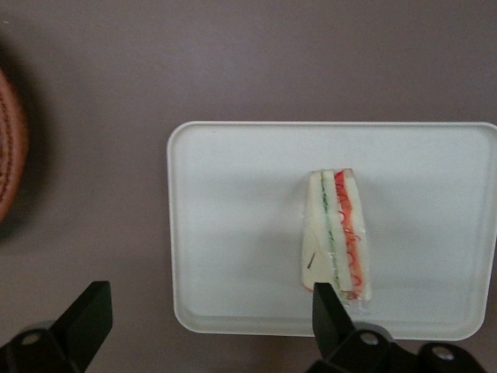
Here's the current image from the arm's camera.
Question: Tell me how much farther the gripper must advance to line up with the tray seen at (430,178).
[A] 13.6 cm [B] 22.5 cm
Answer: B

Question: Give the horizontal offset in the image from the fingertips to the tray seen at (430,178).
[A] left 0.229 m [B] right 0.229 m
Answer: B

